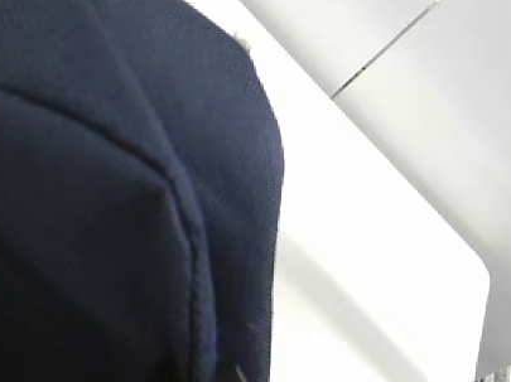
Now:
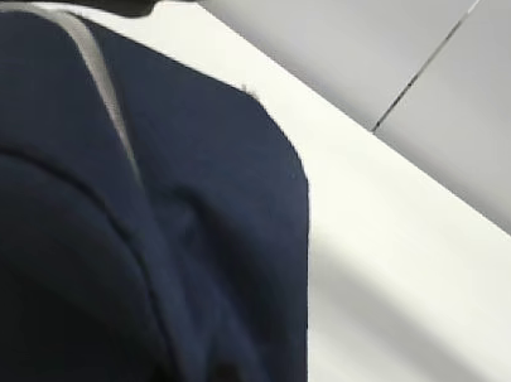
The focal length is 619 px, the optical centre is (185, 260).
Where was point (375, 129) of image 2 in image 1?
[335, 95]
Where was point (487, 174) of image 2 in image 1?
[434, 157]
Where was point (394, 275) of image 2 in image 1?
[336, 241]
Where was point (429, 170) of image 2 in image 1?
[380, 145]
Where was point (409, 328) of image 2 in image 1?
[344, 294]
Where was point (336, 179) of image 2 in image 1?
[293, 138]
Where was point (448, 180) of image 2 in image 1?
[396, 158]
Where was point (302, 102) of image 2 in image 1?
[269, 54]
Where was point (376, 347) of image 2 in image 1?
[312, 308]
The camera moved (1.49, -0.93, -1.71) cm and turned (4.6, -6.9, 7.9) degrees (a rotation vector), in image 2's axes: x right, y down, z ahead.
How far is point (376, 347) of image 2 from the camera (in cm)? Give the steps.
In image 1: (312, 308)
Lens distortion: small
With the camera's turn undone = (312, 308) rotated by (-4.6, 6.9, -7.9) degrees = (403, 337)
Disparity in x = 403 - 376 = 27 px
Pixels from centre = 403 - 185 = 218 px
Depth = (focal length × move right - pixels from centre × move ahead) / disparity = (619 × 1.49 - 218 × (-1.71)) / 27 = (922.31 - (-372.78)) / 27 = 1295.09 / 27 = 48.0 cm
